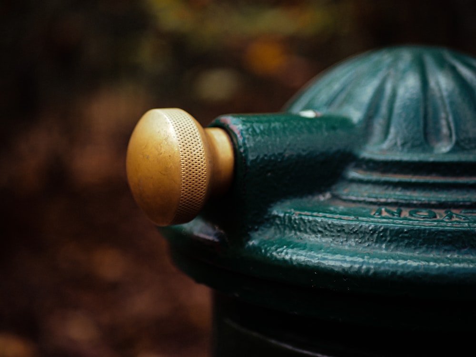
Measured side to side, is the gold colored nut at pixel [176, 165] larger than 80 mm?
no
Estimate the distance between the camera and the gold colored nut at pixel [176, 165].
271 mm
